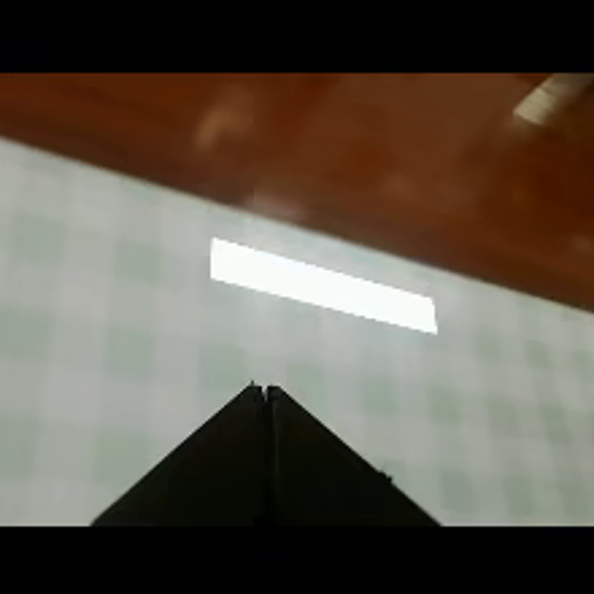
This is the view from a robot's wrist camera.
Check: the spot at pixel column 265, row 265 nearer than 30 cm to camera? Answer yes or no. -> no
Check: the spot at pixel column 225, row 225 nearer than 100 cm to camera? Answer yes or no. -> yes
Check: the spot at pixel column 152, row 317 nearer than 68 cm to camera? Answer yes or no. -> yes
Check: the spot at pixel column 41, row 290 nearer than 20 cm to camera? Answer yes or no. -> no
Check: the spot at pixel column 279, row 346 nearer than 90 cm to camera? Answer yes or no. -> yes
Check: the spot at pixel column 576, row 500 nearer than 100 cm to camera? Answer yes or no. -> yes
